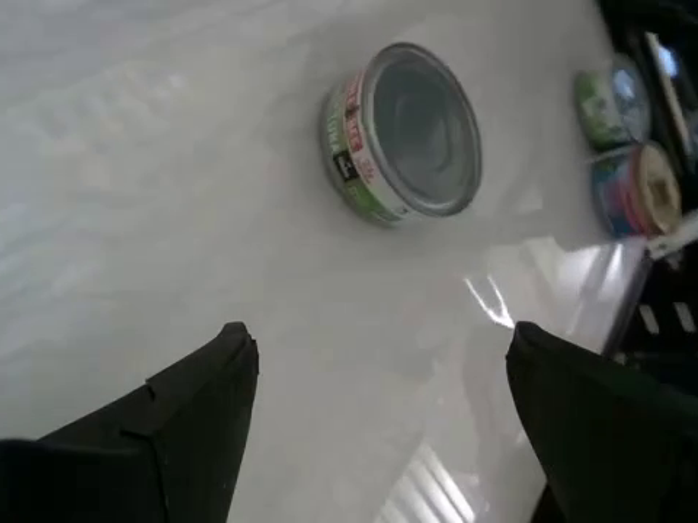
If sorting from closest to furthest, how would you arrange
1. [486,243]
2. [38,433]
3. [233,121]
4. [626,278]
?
[38,433] → [233,121] → [486,243] → [626,278]

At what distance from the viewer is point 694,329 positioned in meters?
0.631

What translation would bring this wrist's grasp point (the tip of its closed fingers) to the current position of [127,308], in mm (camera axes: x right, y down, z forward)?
(-84, -4, 50)

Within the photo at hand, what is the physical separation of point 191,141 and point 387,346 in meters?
0.133

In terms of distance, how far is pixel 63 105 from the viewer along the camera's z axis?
0.511 ft

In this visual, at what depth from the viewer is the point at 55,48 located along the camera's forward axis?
0.157 meters

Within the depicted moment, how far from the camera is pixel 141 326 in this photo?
0.162m

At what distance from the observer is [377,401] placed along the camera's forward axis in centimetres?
22.8

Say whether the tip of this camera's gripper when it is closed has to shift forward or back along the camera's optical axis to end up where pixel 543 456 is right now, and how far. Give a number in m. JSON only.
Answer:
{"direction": "back", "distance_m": 0.019}

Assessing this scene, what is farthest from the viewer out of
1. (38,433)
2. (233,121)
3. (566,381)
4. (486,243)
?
(486,243)

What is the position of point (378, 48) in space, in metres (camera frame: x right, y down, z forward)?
(0.017, -0.120, 0.267)

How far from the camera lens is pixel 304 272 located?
0.211 m

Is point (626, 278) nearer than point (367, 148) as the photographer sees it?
No

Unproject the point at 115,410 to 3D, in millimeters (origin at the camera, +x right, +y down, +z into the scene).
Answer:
(-33, 21, 65)

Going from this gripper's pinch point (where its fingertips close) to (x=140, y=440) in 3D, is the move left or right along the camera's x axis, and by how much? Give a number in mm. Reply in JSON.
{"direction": "left", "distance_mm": 33}

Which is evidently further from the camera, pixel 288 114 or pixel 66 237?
pixel 288 114

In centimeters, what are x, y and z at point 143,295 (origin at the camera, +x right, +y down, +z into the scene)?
(-7.3, 1.2, 16.3)

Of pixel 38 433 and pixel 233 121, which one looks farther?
pixel 233 121

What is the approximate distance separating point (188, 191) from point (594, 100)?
0.387 m

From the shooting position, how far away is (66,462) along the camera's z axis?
4.2 centimetres

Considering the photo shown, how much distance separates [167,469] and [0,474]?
2.9 cm

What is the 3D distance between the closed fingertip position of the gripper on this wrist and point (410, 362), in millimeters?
143

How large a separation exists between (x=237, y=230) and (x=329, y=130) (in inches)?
2.62

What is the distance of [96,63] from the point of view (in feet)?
0.541

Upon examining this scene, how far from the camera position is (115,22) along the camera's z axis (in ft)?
0.562

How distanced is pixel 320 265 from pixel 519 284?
17.3 cm

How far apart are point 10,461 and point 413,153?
0.207 m
